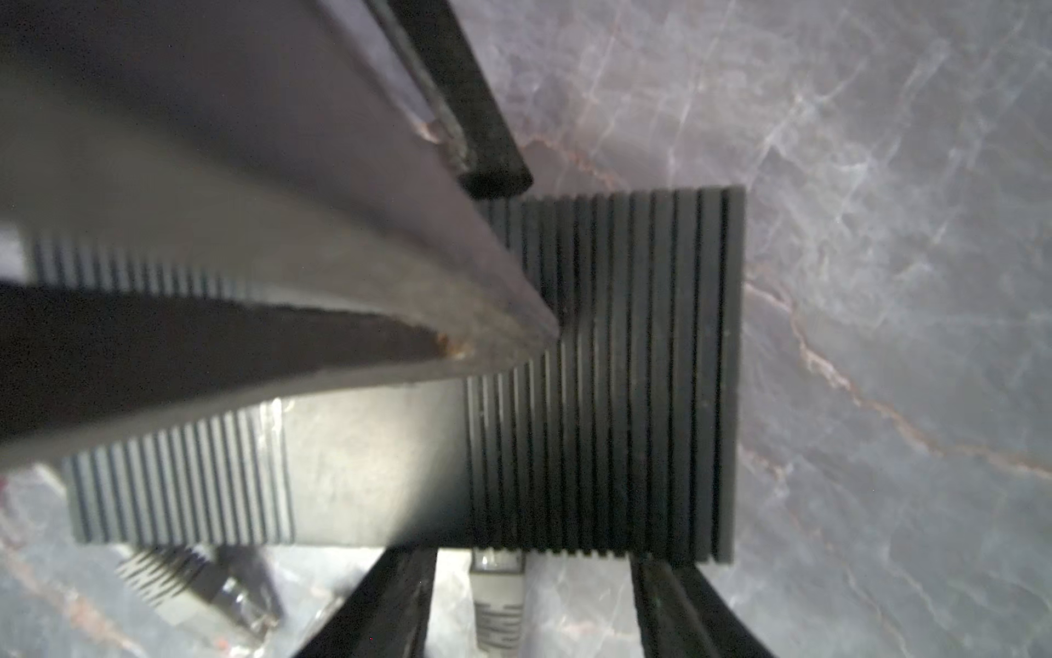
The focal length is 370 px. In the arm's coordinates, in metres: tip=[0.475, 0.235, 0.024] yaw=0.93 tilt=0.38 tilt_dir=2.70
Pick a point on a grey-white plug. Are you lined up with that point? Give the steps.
Grey-white plug: at (497, 598)
Spot straight below the gripper: (527, 528)
Gap right in the picture ≈ -0.006 m
Gap up in the picture ≈ -0.008 m
Picture right, in the arm's axes = (cos(yaw), sin(yaw)) = (cos(0.93), sin(0.93)) = (0.598, 0.802)
Picture up, in the arm's axes = (-sin(yaw), cos(yaw)) = (-0.802, 0.598)
Move = gap right × picture right + gap up × picture up = -0.006 × (0.598, 0.802) + (-0.008) × (-0.802, 0.598) = (0.003, -0.010) m
Goal = tip + move = (0.475, 0.235) + (0.003, -0.010) = (0.478, 0.225) m
Distance to move = √(0.003² + (-0.010)²) = 0.010 m
Lined up (within 0.02 m)? 0.010 < 0.02, so yes
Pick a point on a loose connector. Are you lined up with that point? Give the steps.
Loose connector: at (193, 587)
Spot straight below the gripper: (527, 528)
Gap right in the picture ≈ -0.098 m
Gap up in the picture ≈ -0.024 m
Picture right, in the arm's axes = (cos(yaw), sin(yaw)) = (cos(0.93), sin(0.93)) = (0.598, 0.802)
Picture up, in the arm's axes = (-sin(yaw), cos(yaw)) = (-0.802, 0.598)
Move = gap right × picture right + gap up × picture up = -0.098 × (0.598, 0.802) + (-0.024) × (-0.802, 0.598) = (-0.039, -0.093) m
Goal = tip + move = (0.475, 0.235) + (-0.039, -0.093) = (0.436, 0.142) m
Distance to move = √((-0.039)² + (-0.093)²) = 0.101 m
Lined up (within 0.02 m)? 0.101 ≥ 0.02, so no
